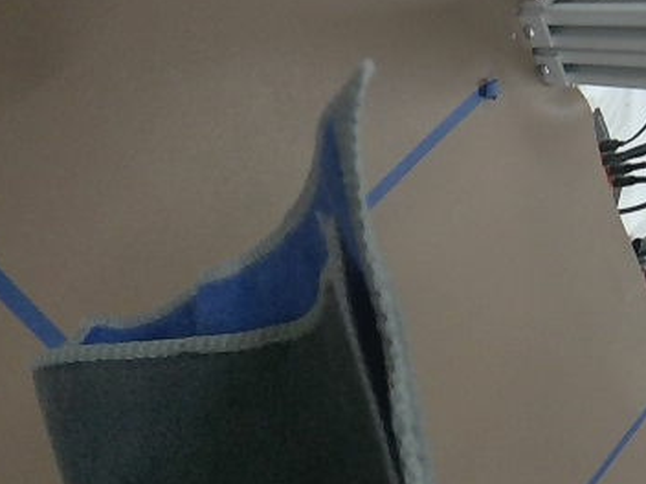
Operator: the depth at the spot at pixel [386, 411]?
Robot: 180 mm
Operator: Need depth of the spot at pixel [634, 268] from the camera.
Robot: 751 mm
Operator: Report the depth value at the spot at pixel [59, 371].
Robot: 250 mm
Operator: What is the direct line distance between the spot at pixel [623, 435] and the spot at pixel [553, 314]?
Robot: 187 mm
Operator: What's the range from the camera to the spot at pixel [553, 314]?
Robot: 696 mm
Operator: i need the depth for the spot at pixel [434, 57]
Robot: 566 mm
